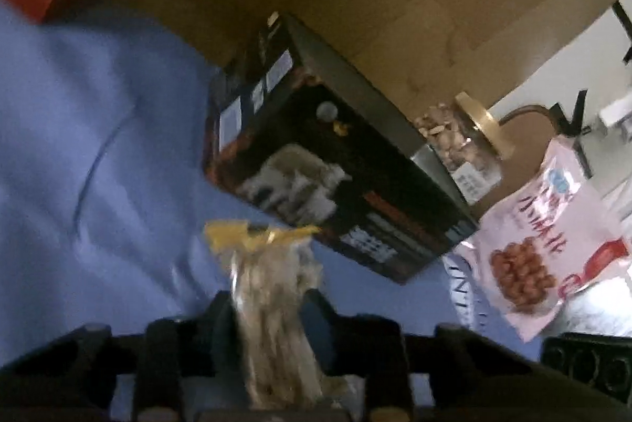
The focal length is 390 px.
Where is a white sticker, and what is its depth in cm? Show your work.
Position in the image: (282, 65)
Edges: (266, 85), (291, 56)
Size in the image = √((291 - 266)² + (85 - 56)²) = 38 px
True size ≈ 2.0 cm
Distance = focal length · true size / size in the image = 390 · 2.0 / 38 = 20.5 cm
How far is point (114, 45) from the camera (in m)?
0.215
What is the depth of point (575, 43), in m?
0.341
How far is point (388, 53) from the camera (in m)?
0.359
